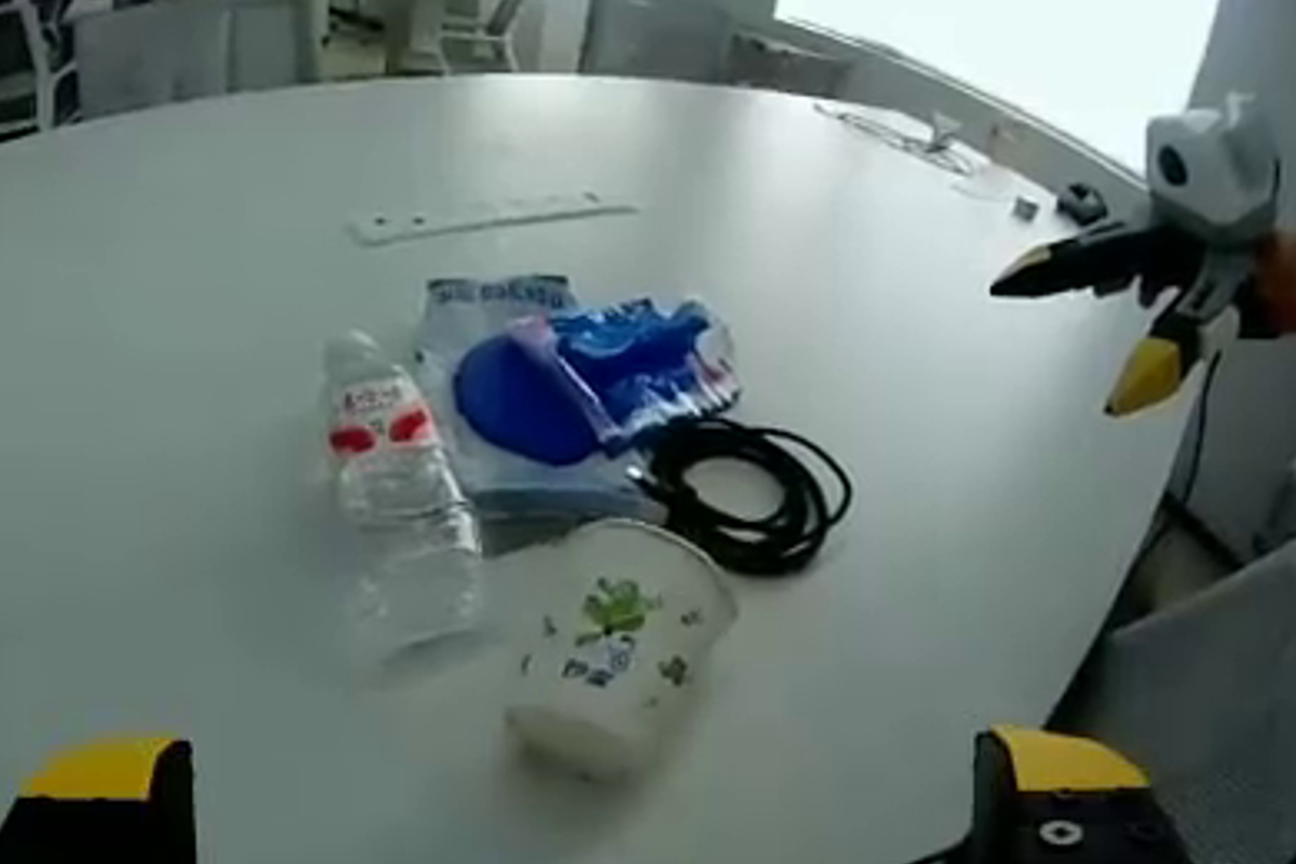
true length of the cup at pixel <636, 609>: 94 mm
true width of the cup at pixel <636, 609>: 65 mm
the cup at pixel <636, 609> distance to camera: 242 mm
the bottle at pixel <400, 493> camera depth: 278 mm
